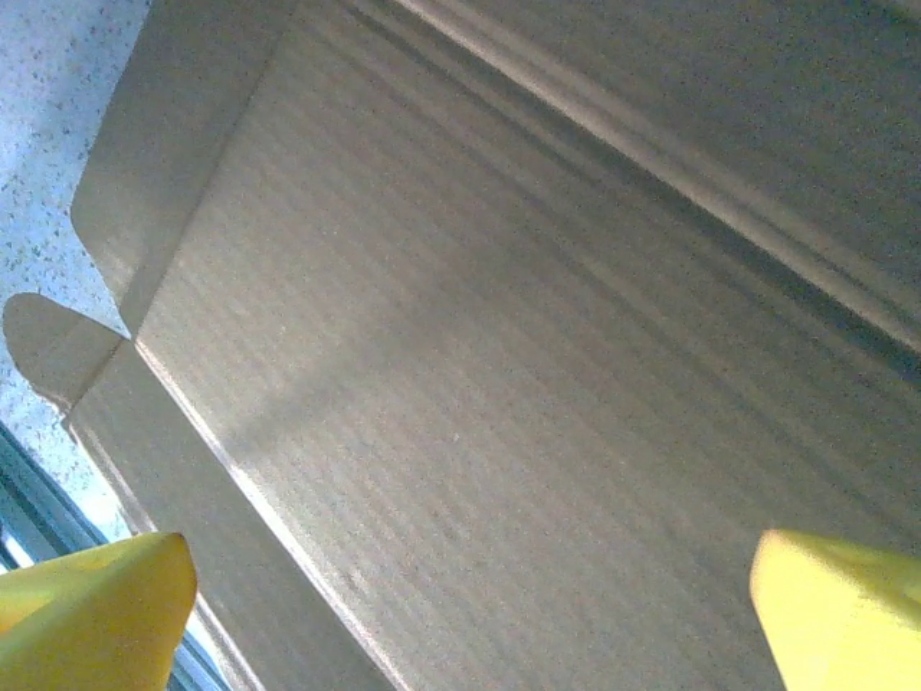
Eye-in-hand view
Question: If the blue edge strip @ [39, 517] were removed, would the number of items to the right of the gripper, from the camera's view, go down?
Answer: no

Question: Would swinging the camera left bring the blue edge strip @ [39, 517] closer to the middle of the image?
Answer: yes

